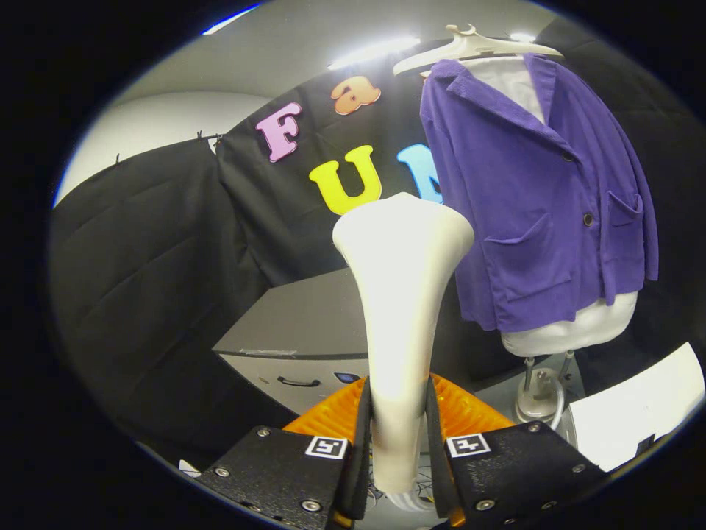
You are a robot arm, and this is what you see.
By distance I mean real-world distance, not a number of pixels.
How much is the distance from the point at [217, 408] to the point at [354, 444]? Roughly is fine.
47 in.
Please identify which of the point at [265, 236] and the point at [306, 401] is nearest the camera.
The point at [306, 401].
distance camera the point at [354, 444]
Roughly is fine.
3 in.
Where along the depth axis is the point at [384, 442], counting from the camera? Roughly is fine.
4 in.
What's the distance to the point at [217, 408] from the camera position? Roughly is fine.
31 in.
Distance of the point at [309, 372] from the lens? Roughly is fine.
14 in.
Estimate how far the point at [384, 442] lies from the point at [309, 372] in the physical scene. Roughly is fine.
11 in.
